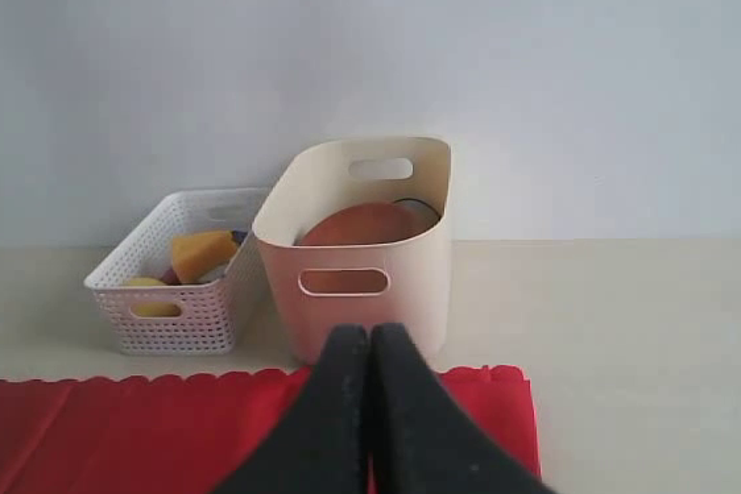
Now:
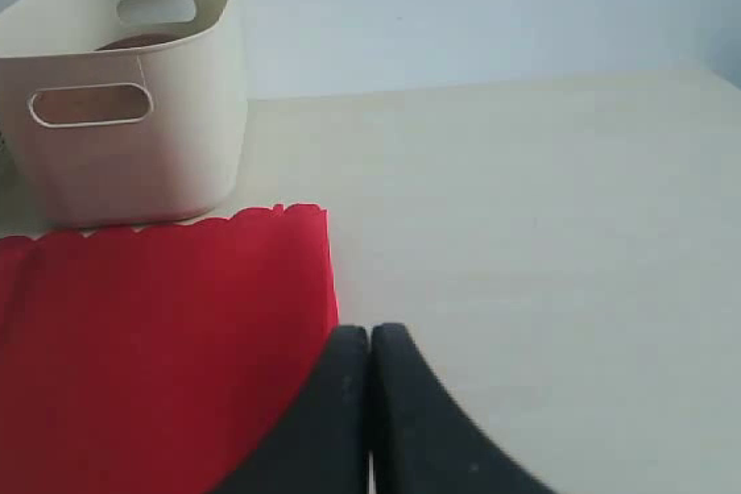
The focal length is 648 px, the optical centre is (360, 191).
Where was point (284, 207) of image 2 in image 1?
[490, 368]
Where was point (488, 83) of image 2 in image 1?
[684, 238]
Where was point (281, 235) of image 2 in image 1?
[488, 398]
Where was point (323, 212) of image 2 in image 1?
[527, 382]
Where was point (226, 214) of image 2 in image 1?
[439, 367]
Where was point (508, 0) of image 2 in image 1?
[707, 166]
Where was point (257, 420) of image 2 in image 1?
out of view
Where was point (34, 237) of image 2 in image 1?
[288, 372]
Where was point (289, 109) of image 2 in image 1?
[488, 255]
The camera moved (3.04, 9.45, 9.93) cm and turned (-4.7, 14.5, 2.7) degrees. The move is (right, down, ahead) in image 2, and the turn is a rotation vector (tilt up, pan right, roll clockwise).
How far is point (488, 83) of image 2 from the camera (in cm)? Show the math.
Match in image 1: (684, 238)
Lens distortion: small
Without the rotation = (684, 238) rotated by (4.7, -14.5, -2.7) degrees = (499, 172)
Parallax in y = 172 − 83 = 89 px
Pixels from centre = 172 − 191 = -19 px
Depth = (focal length × move down − pixels from centre × move ahead) ÷ parallax = (648 × 9.45 − (-19) × 9.93) ÷ 89 = (6123.6 − (-188.67)) ÷ 89 = 6312.27 ÷ 89 = 70.9 cm
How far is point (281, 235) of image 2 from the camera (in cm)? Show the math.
Match in image 1: (488, 398)
Lens distortion: small
Without the rotation = (488, 398) rotated by (4.7, -14.5, -2.7) degrees = (329, 335)
Parallax in y = 335 − 235 = 100 px
Pixels from centre = 335 − 191 = 144 px
Depth = (focal length × move down − pixels from centre × move ahead) ÷ parallax = (648 × 9.45 − 144 × 9.93) ÷ 100 = (6123.6 − 1429.92) ÷ 100 = 4693.68 ÷ 100 = 46.9 cm
